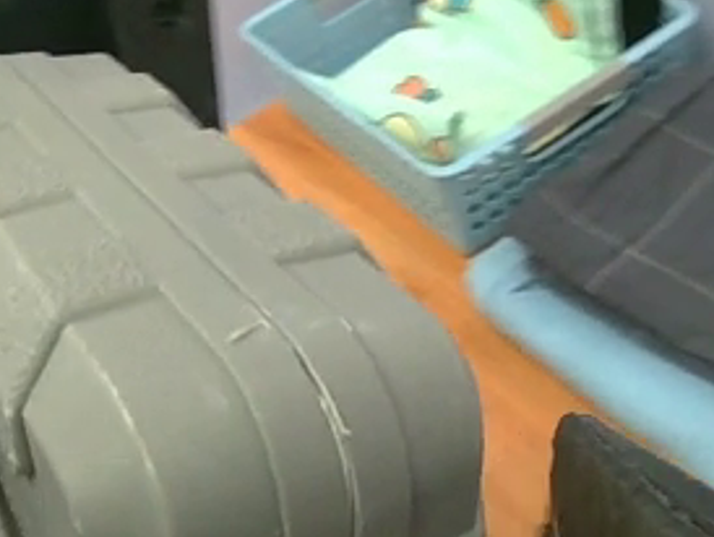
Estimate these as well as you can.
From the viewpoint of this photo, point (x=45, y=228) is 114 mm away.
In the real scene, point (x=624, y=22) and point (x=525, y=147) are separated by 131 mm, point to point.
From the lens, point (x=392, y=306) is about 107 mm away.
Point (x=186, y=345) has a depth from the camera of 97 mm.
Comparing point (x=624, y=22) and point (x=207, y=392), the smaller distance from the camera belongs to point (x=207, y=392).
